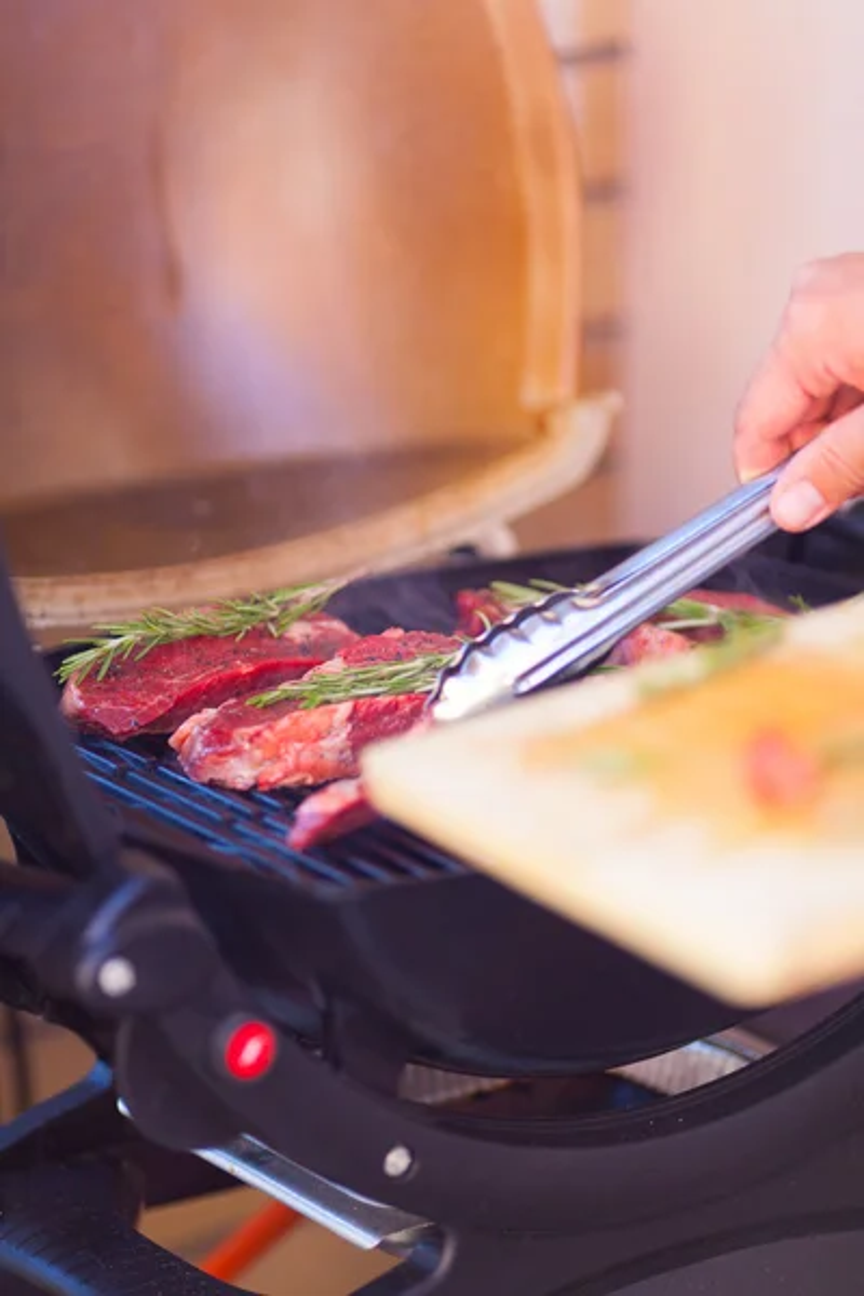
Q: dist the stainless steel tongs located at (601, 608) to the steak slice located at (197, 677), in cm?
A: 21.5 cm
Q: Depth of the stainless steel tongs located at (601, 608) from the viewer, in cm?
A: 124.2 cm
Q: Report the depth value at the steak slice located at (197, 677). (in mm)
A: 1316 mm
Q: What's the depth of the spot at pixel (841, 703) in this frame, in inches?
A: 41.3 in
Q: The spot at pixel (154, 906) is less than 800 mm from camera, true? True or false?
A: False
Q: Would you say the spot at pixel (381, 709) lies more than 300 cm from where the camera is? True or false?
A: False
